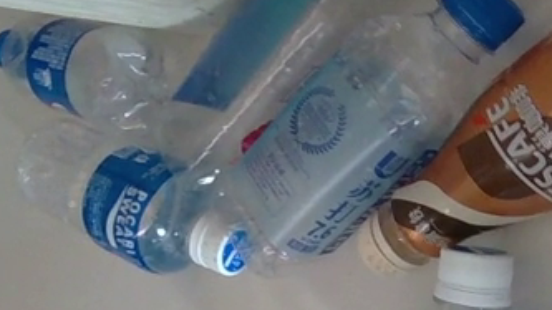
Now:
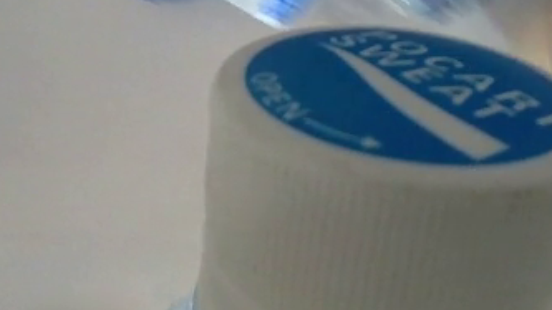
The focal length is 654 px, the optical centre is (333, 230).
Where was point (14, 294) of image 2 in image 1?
out of view
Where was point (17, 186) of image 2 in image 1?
out of view
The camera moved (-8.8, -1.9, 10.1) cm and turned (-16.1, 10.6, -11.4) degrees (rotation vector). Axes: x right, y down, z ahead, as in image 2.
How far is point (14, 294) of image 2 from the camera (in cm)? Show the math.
Same point in image 1: out of view, so can't triangulate
Depth: about 34.6 cm
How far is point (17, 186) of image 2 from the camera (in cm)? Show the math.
Same point in image 1: out of view, so can't triangulate
Depth: about 32.6 cm
